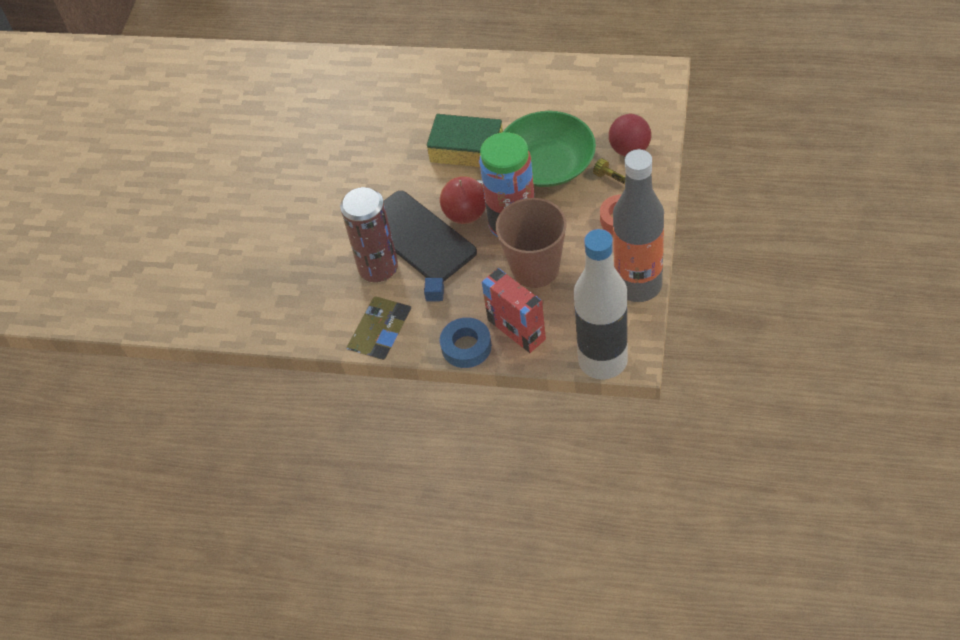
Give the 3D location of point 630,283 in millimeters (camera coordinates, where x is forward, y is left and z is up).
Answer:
(1636, -184, 45)

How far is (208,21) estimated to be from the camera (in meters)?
3.437

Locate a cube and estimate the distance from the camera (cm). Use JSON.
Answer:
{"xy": [434, 289], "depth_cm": 167.9}

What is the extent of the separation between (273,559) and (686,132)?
1344 mm

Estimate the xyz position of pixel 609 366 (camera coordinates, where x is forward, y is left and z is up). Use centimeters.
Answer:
(158.3, -15.4, -5.5)

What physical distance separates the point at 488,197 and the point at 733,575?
1.070 meters

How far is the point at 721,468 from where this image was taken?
2556 millimetres

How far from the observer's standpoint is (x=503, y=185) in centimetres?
164.4

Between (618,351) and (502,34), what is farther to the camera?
(502,34)

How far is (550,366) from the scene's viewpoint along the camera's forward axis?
63.86 inches

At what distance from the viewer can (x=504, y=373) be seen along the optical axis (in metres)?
1.623

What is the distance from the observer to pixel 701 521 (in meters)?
2.497

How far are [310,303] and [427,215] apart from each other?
0.645 feet

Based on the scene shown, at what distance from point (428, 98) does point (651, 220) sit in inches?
19.37

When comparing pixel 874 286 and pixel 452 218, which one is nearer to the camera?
pixel 452 218

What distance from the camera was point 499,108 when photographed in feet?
6.165

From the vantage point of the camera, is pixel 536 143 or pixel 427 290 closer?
pixel 427 290

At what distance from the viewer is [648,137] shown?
177.1 centimetres
